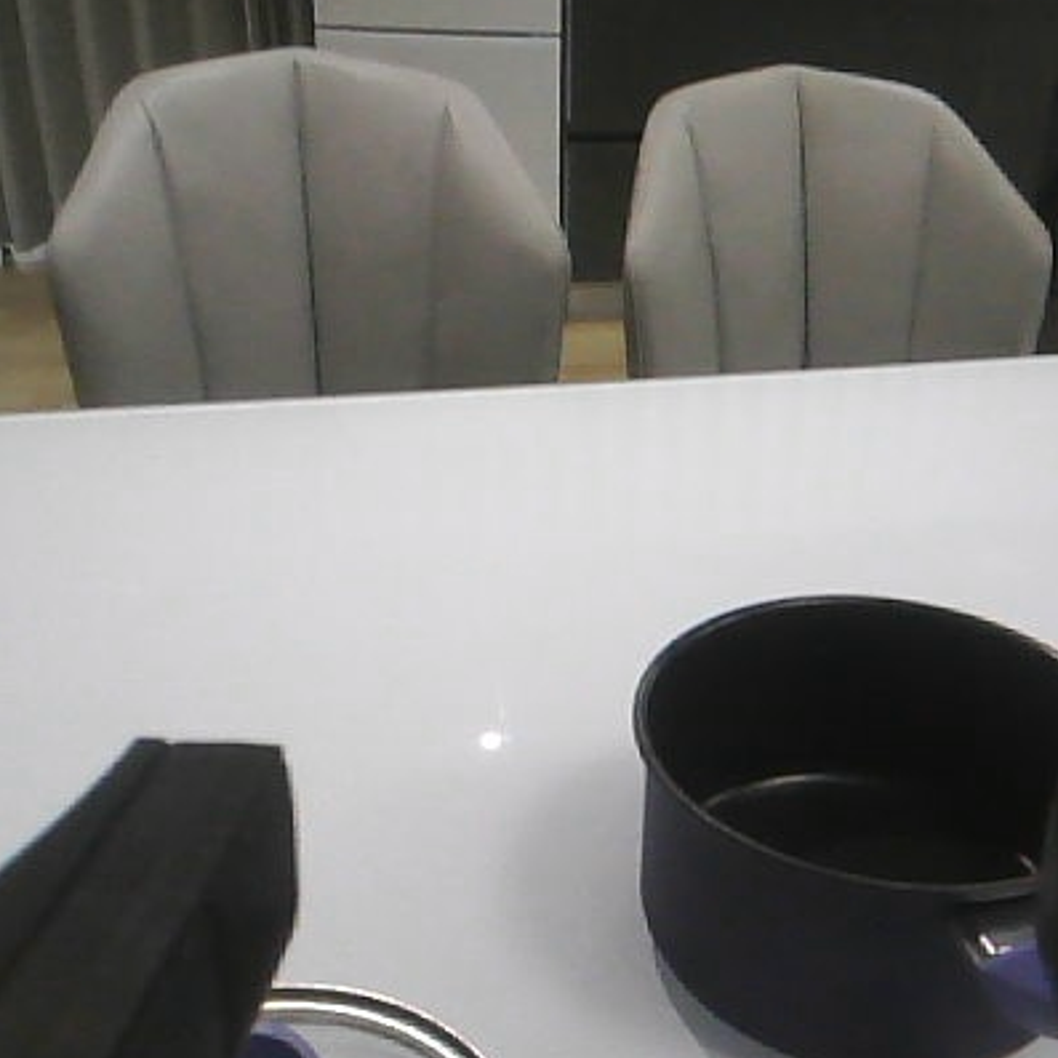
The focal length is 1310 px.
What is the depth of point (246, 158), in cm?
113.9
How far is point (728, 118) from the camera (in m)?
1.279
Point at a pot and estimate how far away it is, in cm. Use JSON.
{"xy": [856, 758], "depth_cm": 54.1}
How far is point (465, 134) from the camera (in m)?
1.185
